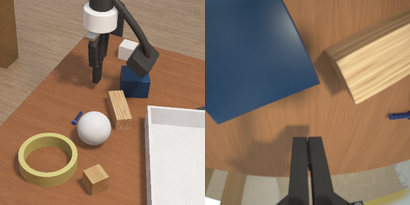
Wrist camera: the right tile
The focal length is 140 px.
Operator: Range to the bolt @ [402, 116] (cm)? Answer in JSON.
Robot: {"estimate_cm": 11.1}
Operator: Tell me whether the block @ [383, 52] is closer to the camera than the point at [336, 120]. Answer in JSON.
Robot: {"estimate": true}
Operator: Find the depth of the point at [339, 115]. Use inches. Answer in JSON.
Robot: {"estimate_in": 4.4}
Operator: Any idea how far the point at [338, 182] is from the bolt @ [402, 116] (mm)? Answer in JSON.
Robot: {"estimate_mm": 2346}
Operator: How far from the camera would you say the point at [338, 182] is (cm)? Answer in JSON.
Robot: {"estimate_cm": 200.2}
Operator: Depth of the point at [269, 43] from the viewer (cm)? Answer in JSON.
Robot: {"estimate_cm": 3.8}
